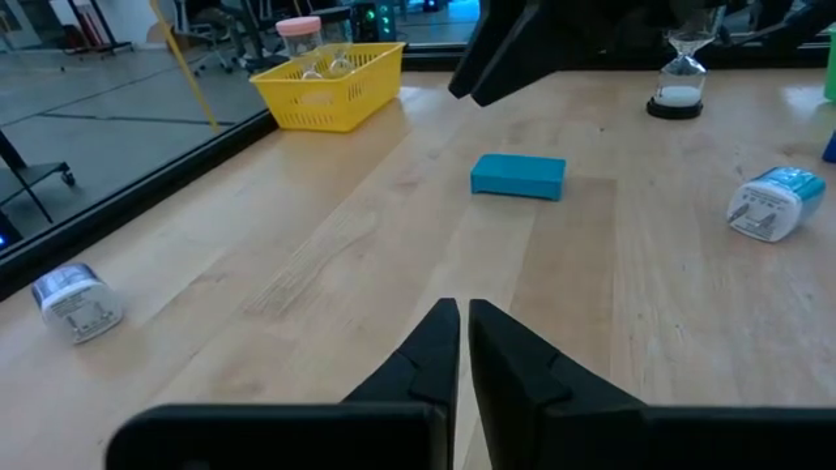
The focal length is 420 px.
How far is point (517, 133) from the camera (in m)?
0.385
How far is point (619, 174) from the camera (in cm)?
30.7
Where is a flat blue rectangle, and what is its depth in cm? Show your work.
Location: (519, 176)
Opposite edges: (470, 171), (563, 179)
Apparent size = sqrt((563 - 470)**2 + (179 - 171)**2) = 93 px
Real size ~ 6.3 cm
Distance from the camera = focal length * real size / apparent size = 420 * 6.3 / 93 = 28.5 cm
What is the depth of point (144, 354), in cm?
21.1
